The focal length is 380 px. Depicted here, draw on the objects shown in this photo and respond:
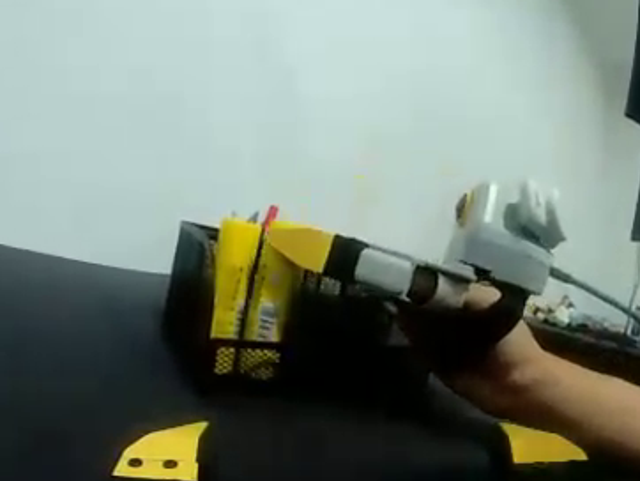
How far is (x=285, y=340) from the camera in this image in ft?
0.847

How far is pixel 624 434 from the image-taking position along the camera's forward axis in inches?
6.27

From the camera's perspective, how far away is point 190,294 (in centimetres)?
28.6

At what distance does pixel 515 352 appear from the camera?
211 millimetres

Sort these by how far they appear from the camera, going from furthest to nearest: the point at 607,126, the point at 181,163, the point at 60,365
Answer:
the point at 607,126 > the point at 181,163 > the point at 60,365

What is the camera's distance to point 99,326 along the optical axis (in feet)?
0.900

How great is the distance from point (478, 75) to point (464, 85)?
3.37 inches

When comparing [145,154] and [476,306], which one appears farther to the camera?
[145,154]

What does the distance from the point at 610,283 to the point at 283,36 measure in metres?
2.336

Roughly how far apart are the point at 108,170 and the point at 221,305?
0.397 m

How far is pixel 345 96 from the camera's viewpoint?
0.721 meters

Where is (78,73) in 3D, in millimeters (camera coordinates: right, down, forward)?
(-370, -254, 438)

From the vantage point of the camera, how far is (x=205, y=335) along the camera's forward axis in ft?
0.786

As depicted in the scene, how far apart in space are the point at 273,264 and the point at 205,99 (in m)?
0.436

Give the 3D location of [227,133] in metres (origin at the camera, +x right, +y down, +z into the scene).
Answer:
(-0.158, -0.180, 0.601)

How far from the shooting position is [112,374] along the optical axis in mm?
204

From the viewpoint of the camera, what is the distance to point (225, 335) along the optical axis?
0.783 feet

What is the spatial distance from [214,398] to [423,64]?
86.8cm

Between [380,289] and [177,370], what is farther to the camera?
[177,370]

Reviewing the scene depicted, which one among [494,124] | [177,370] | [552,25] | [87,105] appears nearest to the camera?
[177,370]

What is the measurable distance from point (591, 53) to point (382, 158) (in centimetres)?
179.7

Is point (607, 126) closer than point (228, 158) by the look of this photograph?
No

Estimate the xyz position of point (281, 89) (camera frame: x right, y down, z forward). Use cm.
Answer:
(-7.4, -27.5, 64.3)
